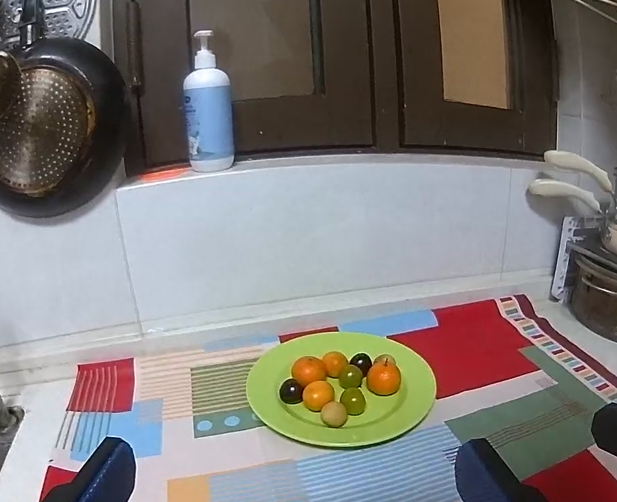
Input: Depth check: which is nearer the camera, the green plate at (407,419) or the soap bottle at (208,108)? Tell me briefly.
Output: The green plate, it seems.
Input: Determine whether the point at (428,18) is located at a distance greater than 56 inches from the camera. Answer yes or no.
Output: No.
Input: Estimate the camera's range to the point at (384,93). Answer in inches. No need to be exact. Tell me briefly.
Output: Maybe 23 inches.
Input: What's the camera depth reading for the point at (162,132) in inches? No need to be exact. Tell me briefly.
Output: It's about 21 inches away.
Input: Please compute the straight-line distance between the point at (437,57) and the green plate at (407,419). Answer in inches. No need to be exact. Tell me briefly.
Output: I get 21 inches.
Input: How far back from the lens is the point at (437,57) in inches? No need to be exact. Tell me briefly.
Output: Approximately 23 inches.
